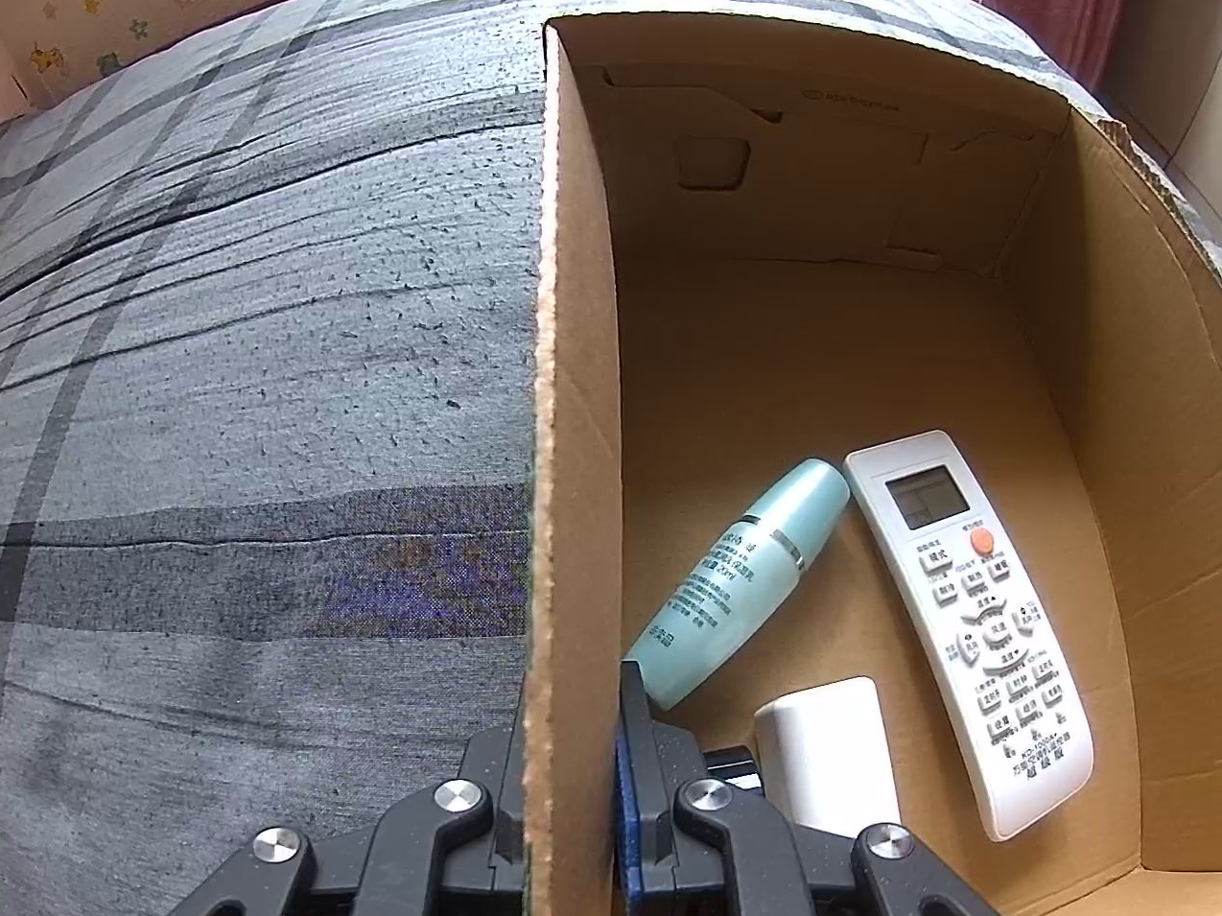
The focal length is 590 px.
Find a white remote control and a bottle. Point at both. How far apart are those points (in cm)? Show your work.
White remote control: pixel (998, 660), depth: about 14.0 cm
Bottle: pixel (768, 547), depth: about 15.6 cm
Gap in the image plane: about 8.0 cm
Depth gap = 15.6 - 14.0 = 1.6 cm
Distance = sqrt(gap in the image plane^2 + depth gap^2) = sqrt(8.0^2 + 1.6^2) = 8.2 cm
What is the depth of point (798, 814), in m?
0.117
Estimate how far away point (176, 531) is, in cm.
20.3
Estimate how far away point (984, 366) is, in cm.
20.6
